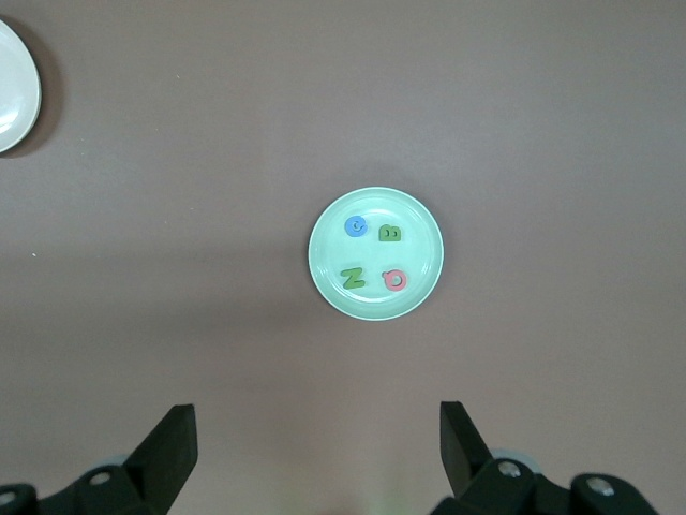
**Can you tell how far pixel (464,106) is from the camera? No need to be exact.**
23 inches.

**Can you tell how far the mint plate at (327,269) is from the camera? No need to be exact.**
25 inches.

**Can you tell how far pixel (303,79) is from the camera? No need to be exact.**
23 inches.

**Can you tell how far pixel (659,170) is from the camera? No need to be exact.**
24 inches.

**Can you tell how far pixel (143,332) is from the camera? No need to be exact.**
26 inches.

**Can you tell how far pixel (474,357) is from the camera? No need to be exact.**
26 inches.

